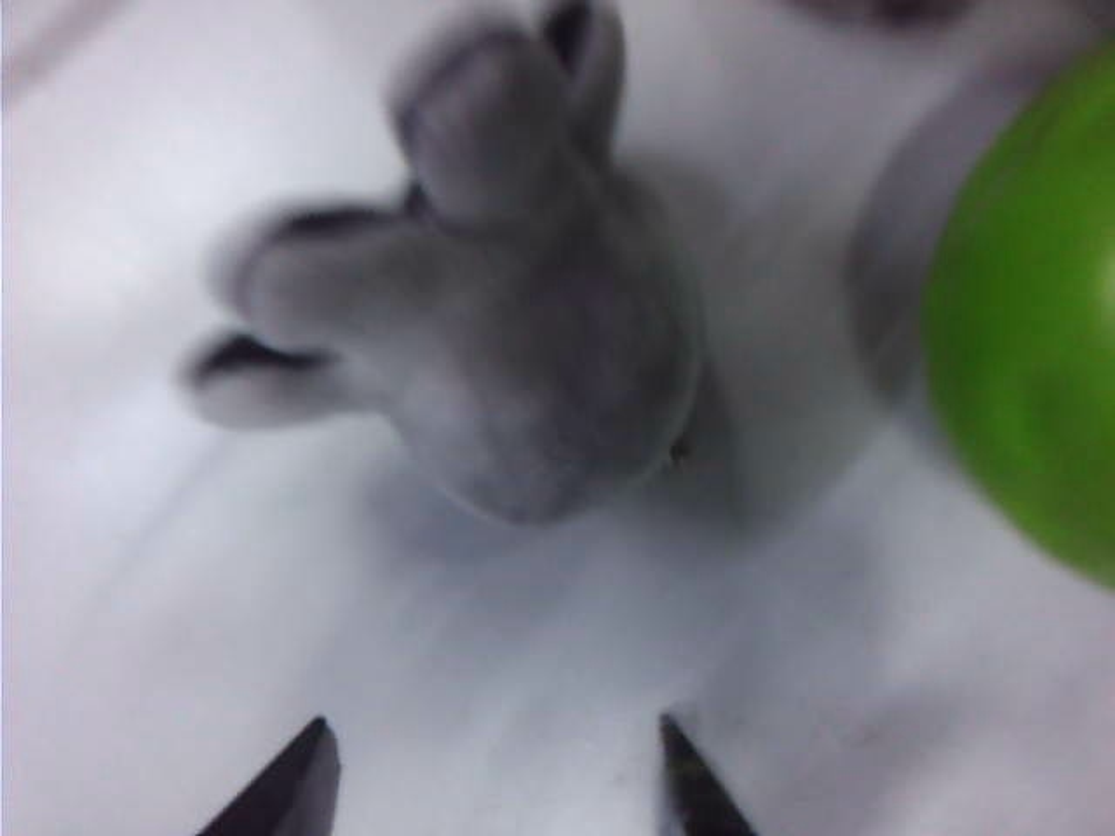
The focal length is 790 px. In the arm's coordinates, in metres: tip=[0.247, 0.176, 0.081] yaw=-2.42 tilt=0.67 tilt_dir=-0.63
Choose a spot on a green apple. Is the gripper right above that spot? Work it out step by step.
Green apple: pixel (1020, 296)
Where the gripper would land: (574, 641)
Gap right in the picture ~ 0.060 m
Gap up in the picture ~ 0.050 m
Picture right, in the arm's axes = (cos(yaw), sin(yaw)) = (cos(-2.42), sin(-2.42)) = (-0.751, -0.661)
Picture up, in the arm's axes = (-sin(yaw), cos(yaw)) = (0.661, -0.751)
Move = gap right * picture right + gap up * picture up = 0.060 * (-0.751, -0.661) + 0.050 * (0.661, -0.751) = (-0.012, -0.077) m
Goal = tip + move = (0.247, 0.176) + (-0.012, -0.077) = (0.235, 0.099) m
Distance to move = sqrt((-0.012)**2 + (-0.077)**2) = 0.078 m
Lined up (within 0.02 m)? 0.078 >= 0.02, so no
